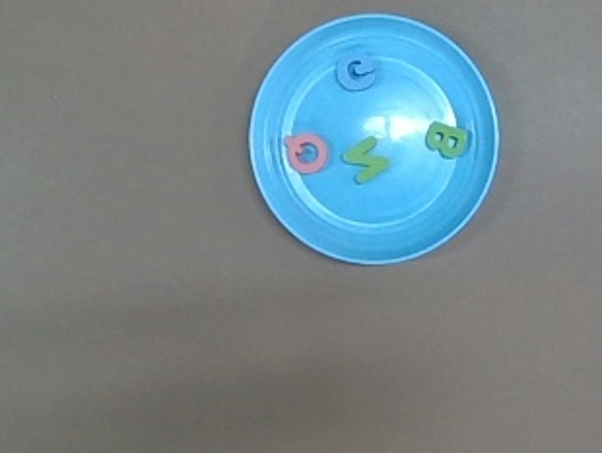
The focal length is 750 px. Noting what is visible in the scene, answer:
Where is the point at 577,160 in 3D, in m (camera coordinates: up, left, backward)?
(0.055, -0.229, -0.599)

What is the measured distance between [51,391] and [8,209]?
0.515 feet

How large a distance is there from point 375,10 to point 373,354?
0.285 meters

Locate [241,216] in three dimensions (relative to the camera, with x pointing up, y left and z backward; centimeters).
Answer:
(0.8, 4.7, -63.6)

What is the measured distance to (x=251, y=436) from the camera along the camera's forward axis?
2.099ft

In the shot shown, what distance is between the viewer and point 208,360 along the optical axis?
64.3cm

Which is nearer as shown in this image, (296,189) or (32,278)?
(296,189)

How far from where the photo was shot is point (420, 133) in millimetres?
611

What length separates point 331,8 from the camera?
621 mm

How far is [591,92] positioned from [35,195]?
0.470 m

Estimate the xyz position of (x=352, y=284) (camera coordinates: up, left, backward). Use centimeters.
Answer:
(-4.8, -4.4, -62.6)

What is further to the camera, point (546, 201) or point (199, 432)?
point (199, 432)

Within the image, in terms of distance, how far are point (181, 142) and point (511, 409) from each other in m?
0.353

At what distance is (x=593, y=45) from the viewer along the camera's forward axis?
59.4 centimetres

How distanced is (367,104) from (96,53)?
22.9cm

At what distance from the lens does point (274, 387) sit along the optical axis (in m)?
0.636

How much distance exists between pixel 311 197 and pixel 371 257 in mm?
70

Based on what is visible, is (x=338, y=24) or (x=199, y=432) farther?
(x=199, y=432)

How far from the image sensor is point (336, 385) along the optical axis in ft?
2.067

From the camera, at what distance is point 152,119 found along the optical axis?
2.108 feet

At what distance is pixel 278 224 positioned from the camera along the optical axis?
63.1 cm
